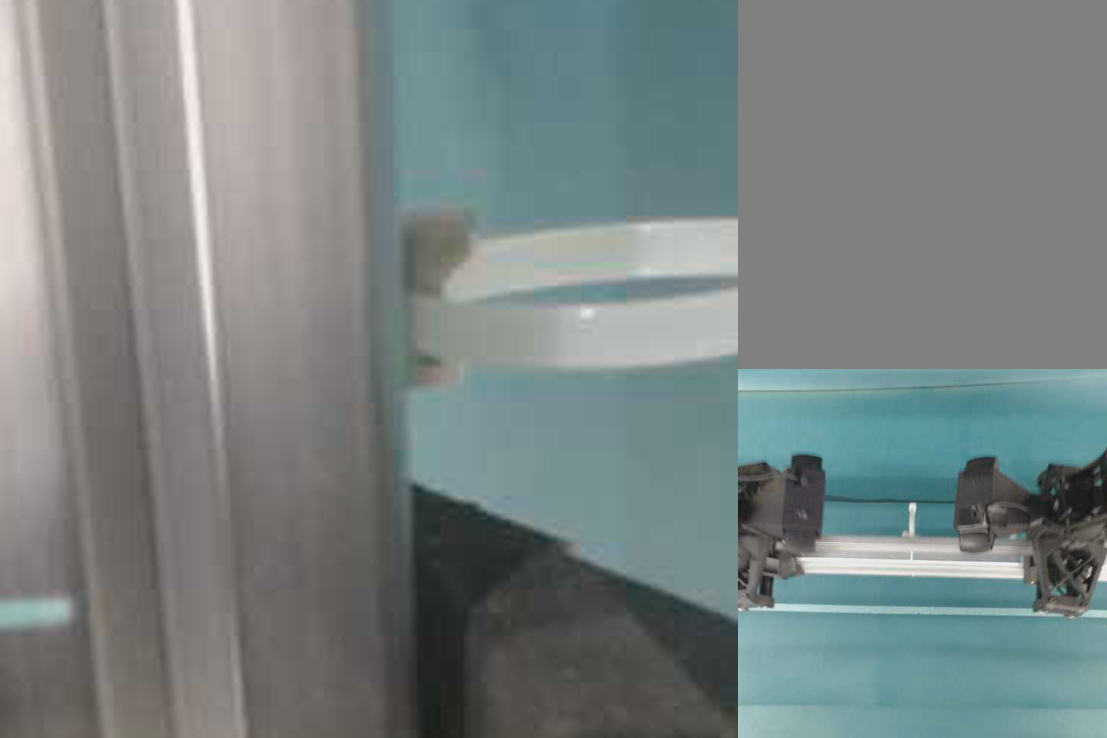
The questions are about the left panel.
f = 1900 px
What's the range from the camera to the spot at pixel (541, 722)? 0.103 m
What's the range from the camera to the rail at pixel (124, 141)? 0.107 m
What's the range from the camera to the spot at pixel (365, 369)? 0.112 m
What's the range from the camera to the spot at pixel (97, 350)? 0.110 m
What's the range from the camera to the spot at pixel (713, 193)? 0.407 m
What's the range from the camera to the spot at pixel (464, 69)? 0.394 m
